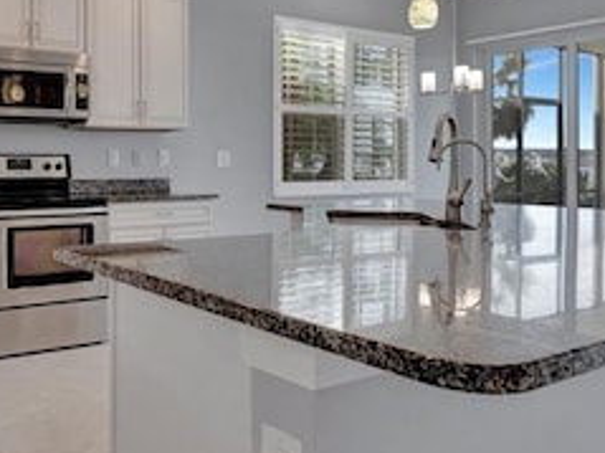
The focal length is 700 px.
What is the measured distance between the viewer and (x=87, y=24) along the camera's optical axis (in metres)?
4.09

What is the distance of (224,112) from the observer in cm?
535

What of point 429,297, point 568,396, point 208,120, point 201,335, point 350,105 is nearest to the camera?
point 429,297

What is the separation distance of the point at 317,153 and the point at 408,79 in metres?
1.37

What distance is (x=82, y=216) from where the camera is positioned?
155 inches

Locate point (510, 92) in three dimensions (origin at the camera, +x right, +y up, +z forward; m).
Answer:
(1.83, 1.29, 7.10)

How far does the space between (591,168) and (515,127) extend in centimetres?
76

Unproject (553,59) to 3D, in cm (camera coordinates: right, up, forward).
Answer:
(210, 151, 675)

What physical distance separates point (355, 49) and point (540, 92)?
1723mm

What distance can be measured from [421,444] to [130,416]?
642mm

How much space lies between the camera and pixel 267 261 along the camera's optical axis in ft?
4.65

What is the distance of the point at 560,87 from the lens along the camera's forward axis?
6725 mm

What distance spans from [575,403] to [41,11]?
3.44 m

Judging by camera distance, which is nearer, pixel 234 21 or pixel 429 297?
pixel 429 297

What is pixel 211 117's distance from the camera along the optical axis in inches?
207

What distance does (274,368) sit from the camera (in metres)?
1.12

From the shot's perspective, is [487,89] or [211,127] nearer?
[211,127]

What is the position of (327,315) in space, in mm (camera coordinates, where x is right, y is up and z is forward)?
(23, -113, 975)

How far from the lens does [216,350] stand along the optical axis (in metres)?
1.31

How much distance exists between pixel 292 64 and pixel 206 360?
478cm

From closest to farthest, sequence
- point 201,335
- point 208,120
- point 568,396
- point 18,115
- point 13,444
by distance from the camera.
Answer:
1. point 201,335
2. point 568,396
3. point 13,444
4. point 18,115
5. point 208,120

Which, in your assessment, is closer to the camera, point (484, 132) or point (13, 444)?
point (13, 444)

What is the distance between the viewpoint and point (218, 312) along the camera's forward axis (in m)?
1.07
